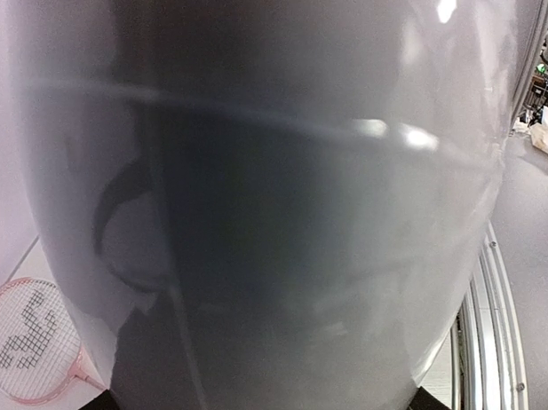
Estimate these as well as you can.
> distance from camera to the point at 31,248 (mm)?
roughly 448 millimeters
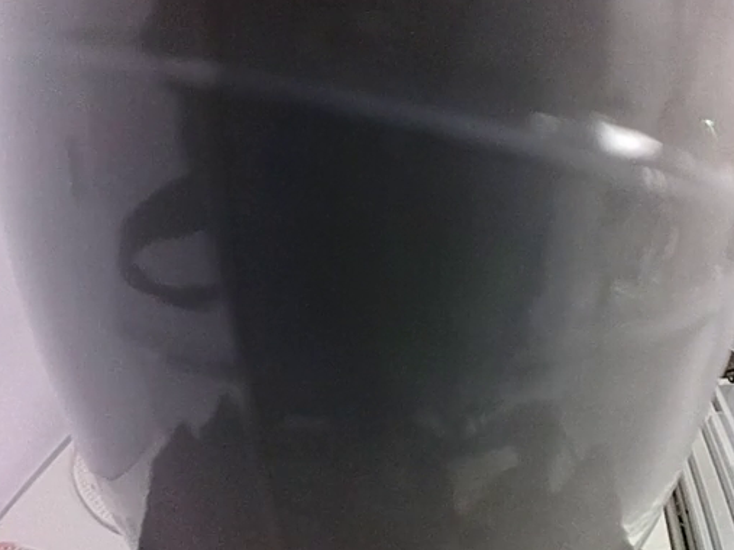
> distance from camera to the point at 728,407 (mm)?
roughly 465 millimeters
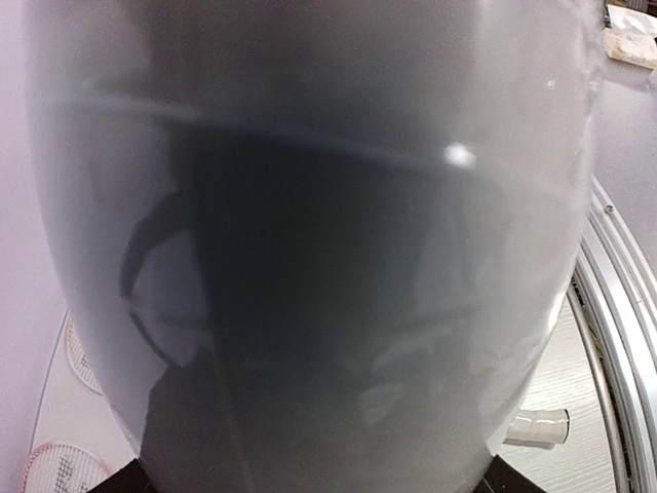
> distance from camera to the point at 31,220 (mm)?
roughly 457 millimeters
